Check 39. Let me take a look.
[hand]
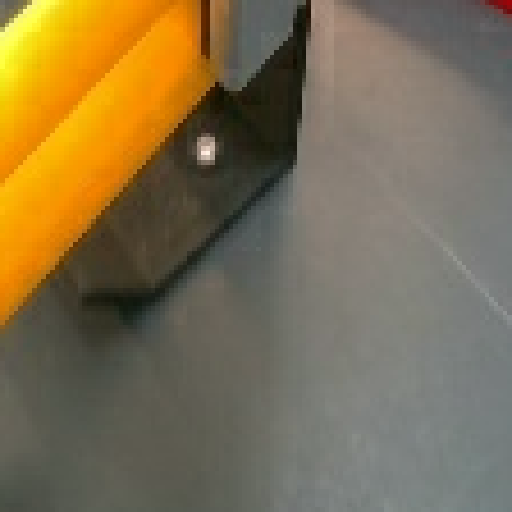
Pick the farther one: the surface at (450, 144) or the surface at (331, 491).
surface at (450, 144)
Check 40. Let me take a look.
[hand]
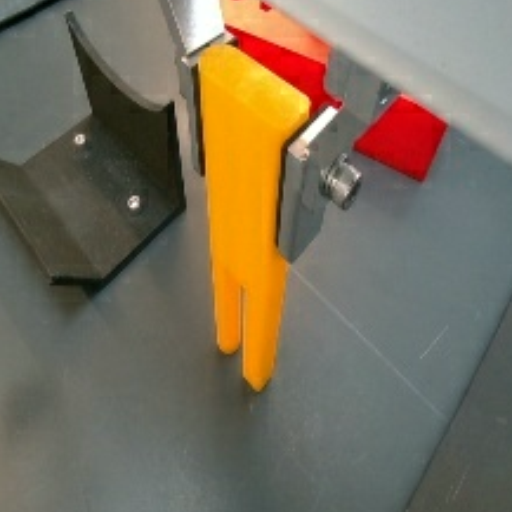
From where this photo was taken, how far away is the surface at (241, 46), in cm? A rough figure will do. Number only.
32
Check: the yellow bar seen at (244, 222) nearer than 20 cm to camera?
Yep.
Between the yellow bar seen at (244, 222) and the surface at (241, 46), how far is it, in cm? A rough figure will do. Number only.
22
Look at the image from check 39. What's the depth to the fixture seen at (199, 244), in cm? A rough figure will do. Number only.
28
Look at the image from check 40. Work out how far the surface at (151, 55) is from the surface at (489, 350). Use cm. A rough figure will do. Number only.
35
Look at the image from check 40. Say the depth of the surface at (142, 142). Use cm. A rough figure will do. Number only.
27
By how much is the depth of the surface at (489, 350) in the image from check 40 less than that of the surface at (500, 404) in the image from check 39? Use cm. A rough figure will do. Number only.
4
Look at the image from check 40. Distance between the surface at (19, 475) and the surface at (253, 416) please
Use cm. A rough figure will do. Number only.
13
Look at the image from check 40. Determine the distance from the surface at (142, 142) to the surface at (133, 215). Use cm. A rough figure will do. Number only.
4
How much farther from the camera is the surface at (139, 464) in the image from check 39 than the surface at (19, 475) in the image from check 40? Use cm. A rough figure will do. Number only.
6
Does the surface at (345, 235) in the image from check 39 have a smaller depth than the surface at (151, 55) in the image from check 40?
Yep.
